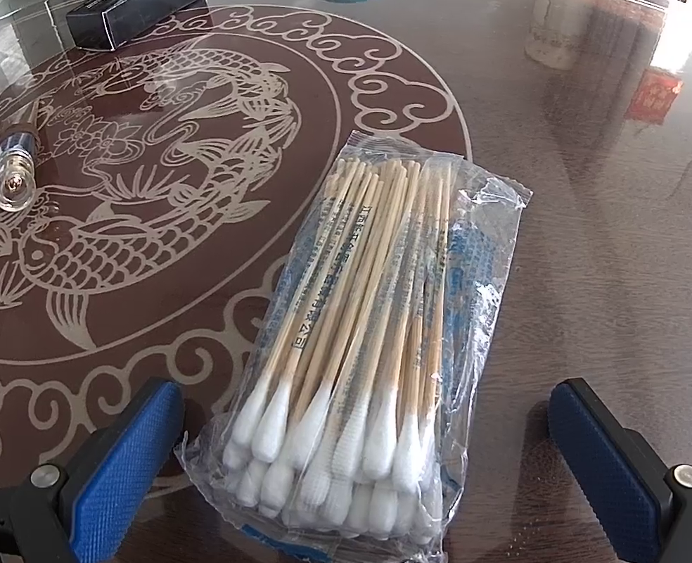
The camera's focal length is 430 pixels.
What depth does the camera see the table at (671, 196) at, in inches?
6.4 inches
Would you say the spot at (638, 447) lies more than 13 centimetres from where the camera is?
no
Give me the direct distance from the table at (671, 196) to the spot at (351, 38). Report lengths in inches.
8.3 inches
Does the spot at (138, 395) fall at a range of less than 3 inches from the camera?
no
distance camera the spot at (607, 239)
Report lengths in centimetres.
15.0 centimetres
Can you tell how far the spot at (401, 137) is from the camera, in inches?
7.3 inches
